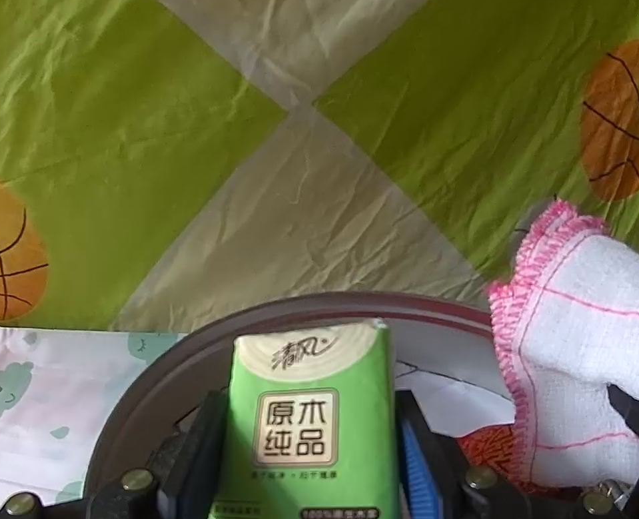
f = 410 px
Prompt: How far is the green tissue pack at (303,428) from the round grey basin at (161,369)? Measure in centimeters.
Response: 10.7 centimeters

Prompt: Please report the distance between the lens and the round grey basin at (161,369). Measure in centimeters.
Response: 17.6 centimeters

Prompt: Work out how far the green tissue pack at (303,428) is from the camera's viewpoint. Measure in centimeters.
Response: 9.7 centimeters

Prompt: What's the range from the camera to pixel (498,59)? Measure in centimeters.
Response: 25.2 centimeters

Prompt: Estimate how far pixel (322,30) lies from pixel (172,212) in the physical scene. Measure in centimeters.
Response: 15.1 centimeters

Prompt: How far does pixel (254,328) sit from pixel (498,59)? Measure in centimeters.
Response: 25.3 centimeters

